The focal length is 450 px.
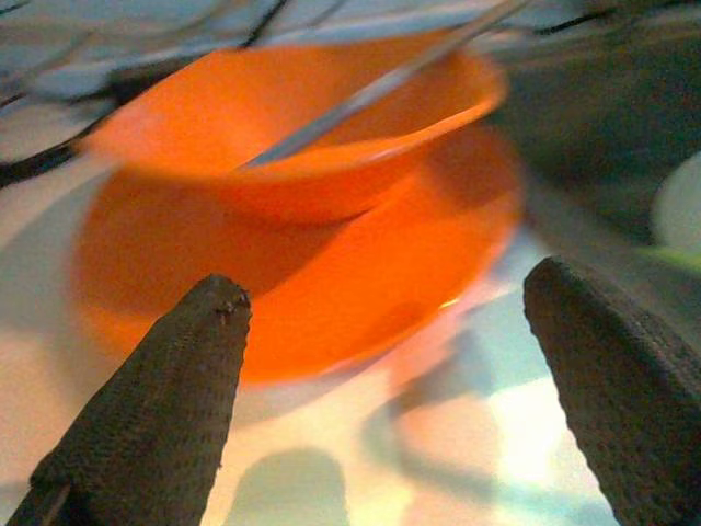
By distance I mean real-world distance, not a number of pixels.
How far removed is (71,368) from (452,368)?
0.14 m

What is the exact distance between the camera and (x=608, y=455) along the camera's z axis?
0.07 m

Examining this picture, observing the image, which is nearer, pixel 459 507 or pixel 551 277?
pixel 551 277

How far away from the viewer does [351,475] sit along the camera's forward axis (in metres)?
0.12

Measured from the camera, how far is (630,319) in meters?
0.07

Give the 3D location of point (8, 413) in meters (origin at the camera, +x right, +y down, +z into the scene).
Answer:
(-0.118, 0.050, 0.150)

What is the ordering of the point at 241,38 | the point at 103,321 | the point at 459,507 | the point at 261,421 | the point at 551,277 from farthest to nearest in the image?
the point at 241,38 > the point at 103,321 > the point at 261,421 > the point at 459,507 > the point at 551,277

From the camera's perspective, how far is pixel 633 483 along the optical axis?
0.217 feet

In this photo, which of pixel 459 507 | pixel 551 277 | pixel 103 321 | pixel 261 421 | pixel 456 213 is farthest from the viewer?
pixel 456 213

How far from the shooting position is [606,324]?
0.07 meters

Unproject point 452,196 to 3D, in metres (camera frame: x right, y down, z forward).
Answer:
(0.046, -0.033, 0.209)

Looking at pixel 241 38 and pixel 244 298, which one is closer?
pixel 244 298

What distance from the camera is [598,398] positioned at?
0.245 feet

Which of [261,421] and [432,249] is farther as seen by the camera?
[432,249]

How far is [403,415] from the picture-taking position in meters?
0.13

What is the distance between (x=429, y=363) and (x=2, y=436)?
0.462ft

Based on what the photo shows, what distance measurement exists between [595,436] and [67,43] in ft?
1.63

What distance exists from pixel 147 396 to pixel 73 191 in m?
0.26

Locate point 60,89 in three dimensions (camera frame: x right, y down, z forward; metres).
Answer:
(-0.270, -0.163, 0.403)

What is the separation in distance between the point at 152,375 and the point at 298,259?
125 mm

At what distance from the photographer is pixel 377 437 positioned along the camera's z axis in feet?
0.42

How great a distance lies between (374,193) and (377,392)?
0.09 metres

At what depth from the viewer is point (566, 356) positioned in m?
0.08
